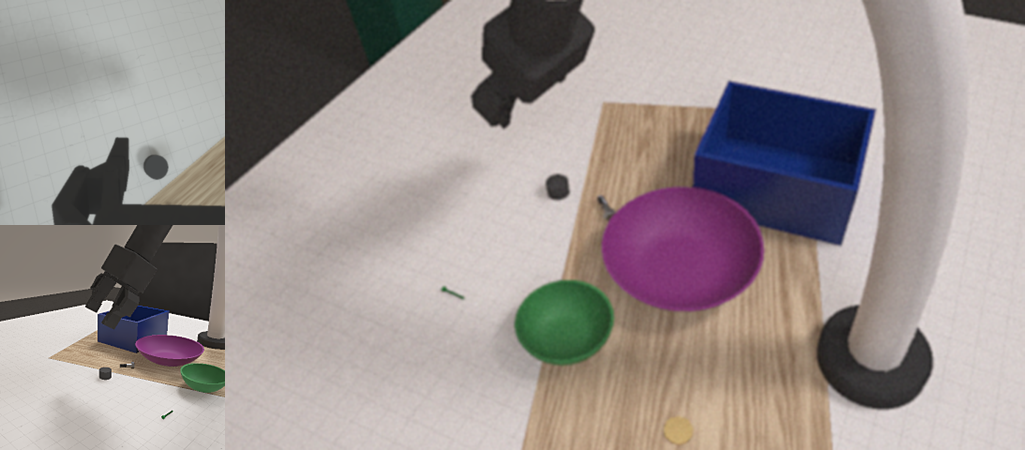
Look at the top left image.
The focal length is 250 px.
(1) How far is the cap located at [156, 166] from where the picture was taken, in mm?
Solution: approx. 266 mm
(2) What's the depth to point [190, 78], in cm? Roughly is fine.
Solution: approx. 29 cm
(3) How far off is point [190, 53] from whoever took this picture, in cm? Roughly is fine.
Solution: approx. 30 cm
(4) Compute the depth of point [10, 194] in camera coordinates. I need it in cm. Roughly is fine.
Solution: approx. 28 cm
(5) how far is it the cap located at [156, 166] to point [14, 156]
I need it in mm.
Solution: approx. 144 mm
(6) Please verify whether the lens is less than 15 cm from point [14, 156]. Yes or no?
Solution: no
